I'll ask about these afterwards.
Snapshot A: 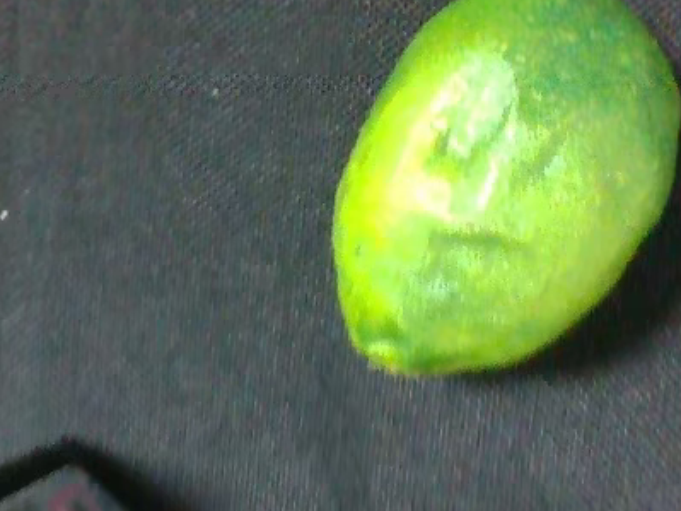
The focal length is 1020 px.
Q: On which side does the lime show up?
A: right
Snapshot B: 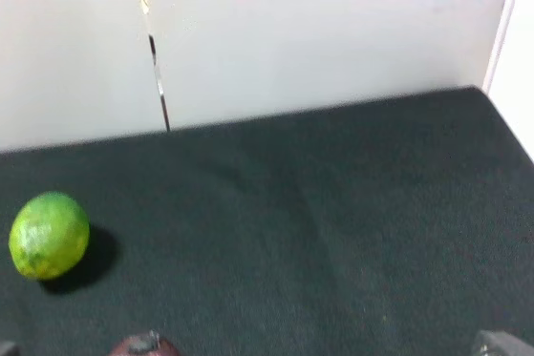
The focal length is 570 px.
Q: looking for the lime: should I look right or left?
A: left
